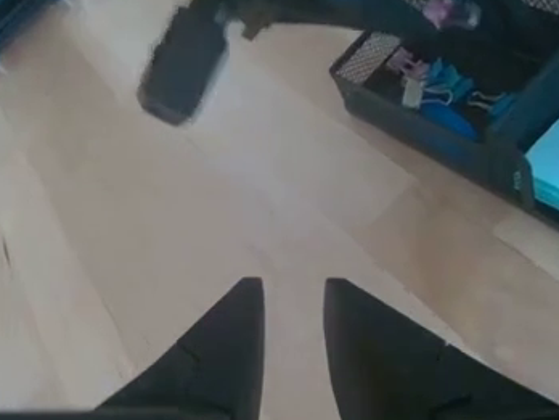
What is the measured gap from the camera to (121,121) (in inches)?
16.17

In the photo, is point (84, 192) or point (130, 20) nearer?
point (84, 192)

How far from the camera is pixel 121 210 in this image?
1.185ft

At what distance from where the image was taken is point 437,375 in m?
0.065

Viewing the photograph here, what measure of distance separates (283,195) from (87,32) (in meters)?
0.315

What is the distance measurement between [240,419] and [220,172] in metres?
0.283

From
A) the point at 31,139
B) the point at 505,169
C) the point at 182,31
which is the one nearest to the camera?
the point at 182,31

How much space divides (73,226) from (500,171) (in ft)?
0.938

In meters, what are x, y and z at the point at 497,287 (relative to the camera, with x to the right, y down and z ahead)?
(0.098, 0.035, 0.238)

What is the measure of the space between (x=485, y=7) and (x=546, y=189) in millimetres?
89

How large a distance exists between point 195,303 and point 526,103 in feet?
0.649

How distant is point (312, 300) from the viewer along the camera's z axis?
270 mm

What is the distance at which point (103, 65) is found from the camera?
460mm

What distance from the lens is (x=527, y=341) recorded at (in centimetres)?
22.3

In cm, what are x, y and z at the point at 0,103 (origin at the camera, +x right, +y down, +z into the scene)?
(-27.9, -10.6, 50.6)

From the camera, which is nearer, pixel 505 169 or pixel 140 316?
pixel 505 169

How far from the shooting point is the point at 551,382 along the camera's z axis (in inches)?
8.36

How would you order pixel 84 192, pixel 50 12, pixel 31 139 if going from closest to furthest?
pixel 84 192
pixel 31 139
pixel 50 12

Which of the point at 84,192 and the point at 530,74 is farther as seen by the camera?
the point at 84,192

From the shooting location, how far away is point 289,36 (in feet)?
1.237

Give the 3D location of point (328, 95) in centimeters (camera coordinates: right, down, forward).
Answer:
(3.1, -7.3, 33.6)

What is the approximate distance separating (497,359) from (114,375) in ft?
0.669

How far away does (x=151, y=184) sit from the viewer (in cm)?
36.1
